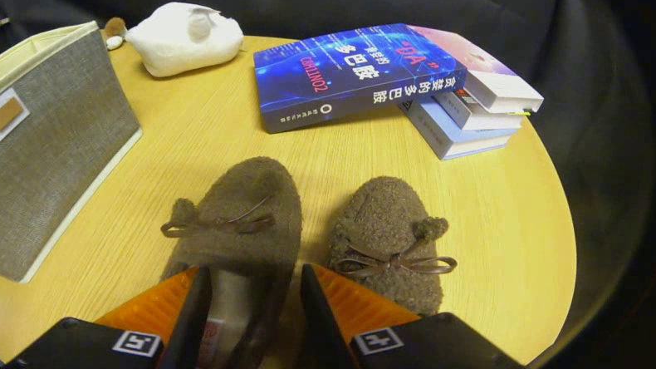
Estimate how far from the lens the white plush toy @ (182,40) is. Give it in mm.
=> Depth: 298 mm.
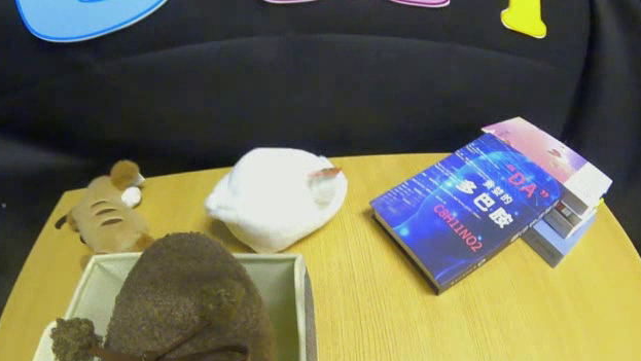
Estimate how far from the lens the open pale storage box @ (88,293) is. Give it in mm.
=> Depth: 228 mm.
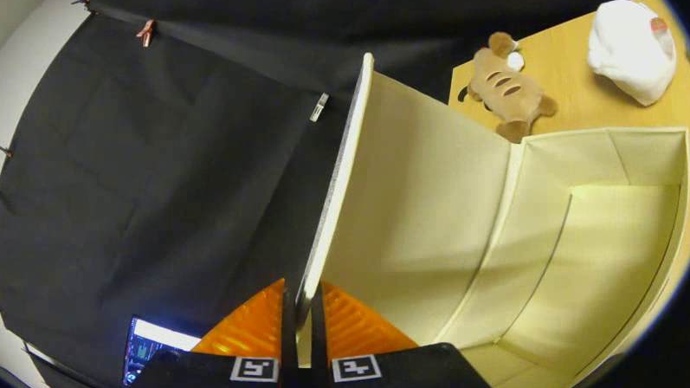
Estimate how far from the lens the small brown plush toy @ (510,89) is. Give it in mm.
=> Depth: 401 mm.
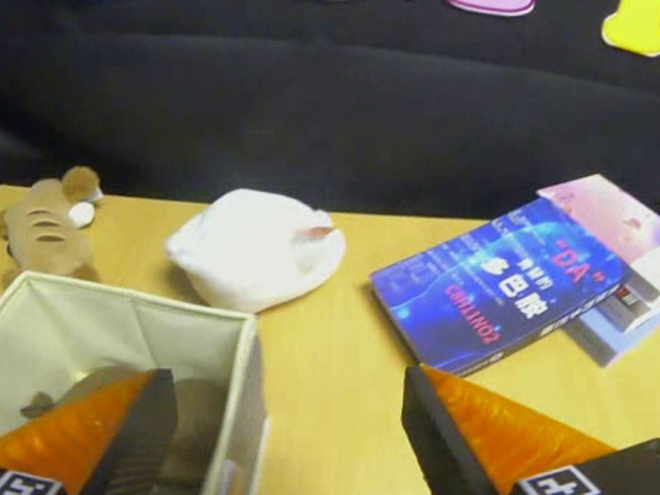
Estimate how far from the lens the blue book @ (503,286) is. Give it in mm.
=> Depth: 502 mm.
